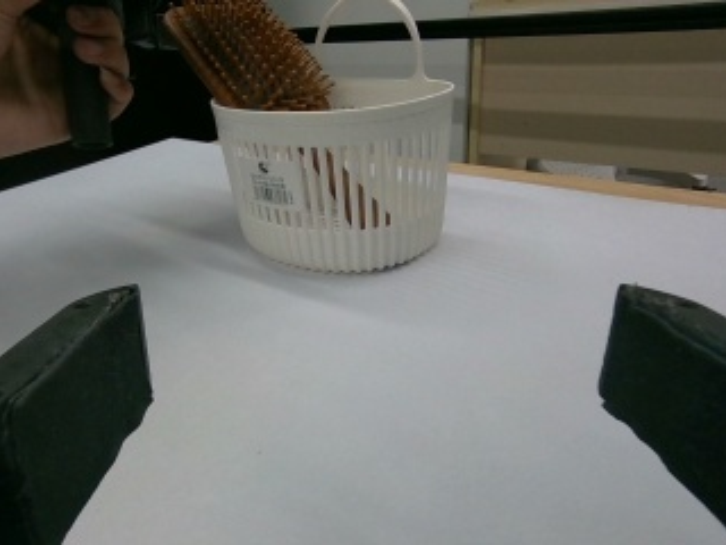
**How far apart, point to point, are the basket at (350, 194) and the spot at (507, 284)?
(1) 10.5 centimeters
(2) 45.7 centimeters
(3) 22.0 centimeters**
1

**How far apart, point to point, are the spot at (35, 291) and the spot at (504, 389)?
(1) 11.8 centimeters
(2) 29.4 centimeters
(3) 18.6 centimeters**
2

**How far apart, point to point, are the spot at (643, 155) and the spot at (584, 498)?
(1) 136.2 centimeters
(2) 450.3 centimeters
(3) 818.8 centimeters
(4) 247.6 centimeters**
1

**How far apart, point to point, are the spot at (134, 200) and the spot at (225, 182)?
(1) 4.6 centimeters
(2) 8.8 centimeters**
2

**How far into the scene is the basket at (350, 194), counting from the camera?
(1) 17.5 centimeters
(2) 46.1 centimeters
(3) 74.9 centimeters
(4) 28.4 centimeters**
4

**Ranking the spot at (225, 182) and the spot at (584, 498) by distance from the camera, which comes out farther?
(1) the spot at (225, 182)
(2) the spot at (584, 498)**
1

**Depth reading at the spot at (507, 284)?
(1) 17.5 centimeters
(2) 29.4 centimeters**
2

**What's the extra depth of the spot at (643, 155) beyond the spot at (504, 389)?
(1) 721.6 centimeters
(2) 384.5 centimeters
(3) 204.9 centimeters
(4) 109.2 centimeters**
4

